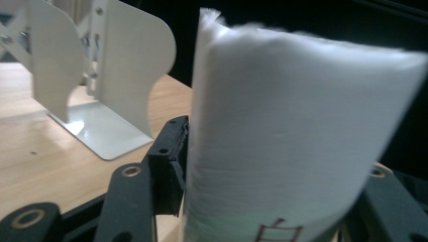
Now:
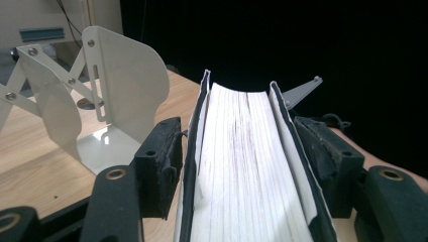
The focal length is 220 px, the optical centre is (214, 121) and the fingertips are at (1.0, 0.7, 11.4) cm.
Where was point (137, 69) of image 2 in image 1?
[143, 41]
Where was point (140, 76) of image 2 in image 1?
[144, 49]
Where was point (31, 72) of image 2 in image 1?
[38, 18]
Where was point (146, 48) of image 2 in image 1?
[158, 22]
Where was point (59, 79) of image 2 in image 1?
[72, 24]
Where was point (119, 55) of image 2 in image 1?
[126, 27]
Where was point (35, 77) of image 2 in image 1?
[41, 25]
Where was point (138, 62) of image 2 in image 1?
[145, 34]
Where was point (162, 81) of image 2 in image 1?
[165, 57]
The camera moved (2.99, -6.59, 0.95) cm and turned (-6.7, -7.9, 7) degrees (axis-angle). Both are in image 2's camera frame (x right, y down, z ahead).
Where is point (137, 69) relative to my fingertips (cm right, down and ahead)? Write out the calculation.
Match in image 1: (143, 41)
Lens distortion: small
Without the rotation = (143, 41) rotated by (6.7, 7.9, -7) degrees = (162, 22)
Parallax in y = 22 - 69 = -47 px
Pixels from centre = 22 - 121 = -99 px
Depth = (focal length · move down - pixels from centre · move ahead) / parallax = (220 · (-6.59) - (-99) · 0.95) / (-47) = (-1449.8 - (-94.05)) / (-47) = -1355.75 / (-47) = 28.8 cm
Right of the camera = (x - centre x) · depth / focal length = (137 - 214) · 28.8 / 220 = -10.1 cm
Down from the camera = (y - centre y) · depth / focal length = (69 - 121) · 28.8 / 220 = -6.8 cm
Offset = (right, down, depth) - fingertips = (-10.1, -6.8, 28.8) - (1.0, 0.7, 11.4) = (-11.1, -7.5, 17.4) cm
Between the fingers? no
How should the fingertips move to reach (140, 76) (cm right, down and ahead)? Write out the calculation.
Match in image 1: (144, 49)
Lens distortion: small
Without the rotation = (144, 49) rotated by (6.7, 7.9, -7) degrees = (164, 30)
Parallax in y = 30 - 76 = -46 px
Pixels from centre = 30 - 121 = -91 px
Depth = (focal length · move down - pixels from centre · move ahead) / parallax = (220 · (-6.59) - (-91) · 0.95) / (-46) = (-1449.8 - (-86.45)) / (-46) = -1363.35 / (-46) = 29.6 cm
Right of the camera = (x - centre x) · depth / focal length = (140 - 214) · 29.6 / 220 = -10.0 cm
Down from the camera = (y - centre y) · depth / focal length = (76 - 121) · 29.6 / 220 = -6.1 cm
Offset = (right, down, depth) - fingertips = (-10.0, -6.1, 29.6) - (1.0, 0.7, 11.4) = (-11.0, -6.8, 18.2) cm
Between the fingers? no
